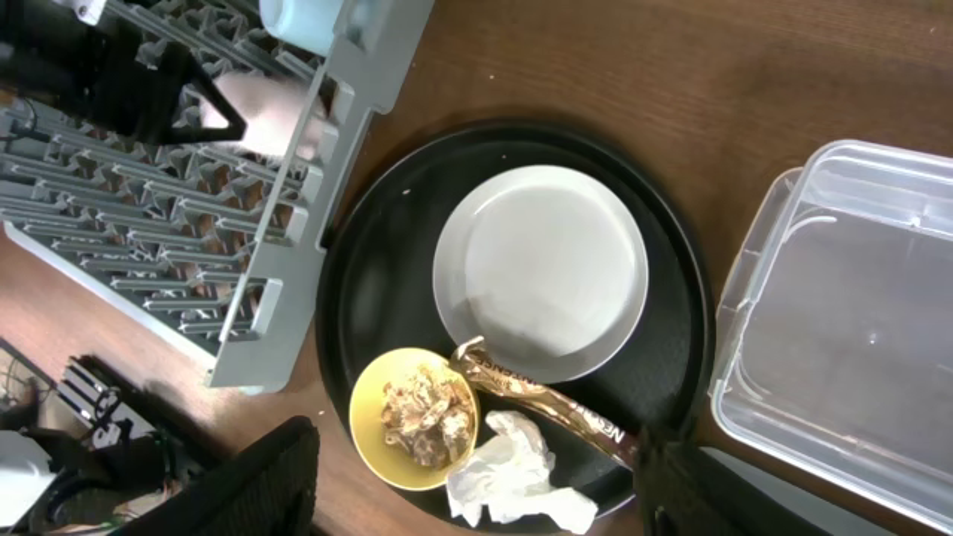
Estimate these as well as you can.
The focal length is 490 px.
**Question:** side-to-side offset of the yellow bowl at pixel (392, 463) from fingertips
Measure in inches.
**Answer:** Roughly 3 in to the left.

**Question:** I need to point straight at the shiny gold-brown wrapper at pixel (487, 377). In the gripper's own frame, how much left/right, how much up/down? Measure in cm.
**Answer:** It's 1 cm to the right and 18 cm down.

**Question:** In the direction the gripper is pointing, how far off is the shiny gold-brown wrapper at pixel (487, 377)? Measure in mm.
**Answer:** Approx. 253 mm.

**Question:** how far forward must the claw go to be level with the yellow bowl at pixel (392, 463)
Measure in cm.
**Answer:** 24 cm from the fingertips.

